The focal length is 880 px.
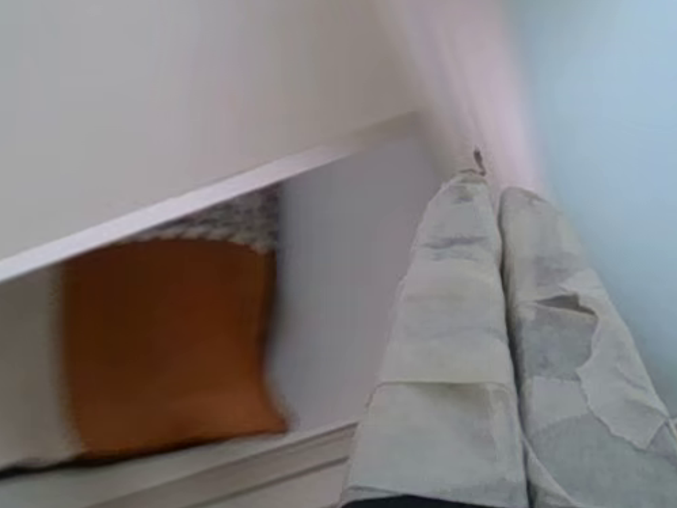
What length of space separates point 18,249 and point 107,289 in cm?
37.5

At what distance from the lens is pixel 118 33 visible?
49.5cm

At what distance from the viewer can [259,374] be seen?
78.1cm

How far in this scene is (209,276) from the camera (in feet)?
2.714

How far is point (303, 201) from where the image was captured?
94.7 centimetres

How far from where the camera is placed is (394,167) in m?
0.930

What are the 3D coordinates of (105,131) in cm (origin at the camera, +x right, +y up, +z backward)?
(-12.2, 6.5, -47.2)

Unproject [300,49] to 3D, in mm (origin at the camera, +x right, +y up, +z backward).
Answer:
(-19, 105, -453)

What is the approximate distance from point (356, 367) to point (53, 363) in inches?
11.22

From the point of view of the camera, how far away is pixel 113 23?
19.64 inches

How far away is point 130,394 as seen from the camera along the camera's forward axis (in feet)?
2.630

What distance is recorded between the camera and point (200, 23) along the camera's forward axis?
0.480 m

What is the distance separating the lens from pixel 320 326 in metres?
0.903

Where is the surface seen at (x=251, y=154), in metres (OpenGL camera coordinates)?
(-0.042, 0.049, -0.438)

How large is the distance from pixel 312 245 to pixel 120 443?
27.6 centimetres
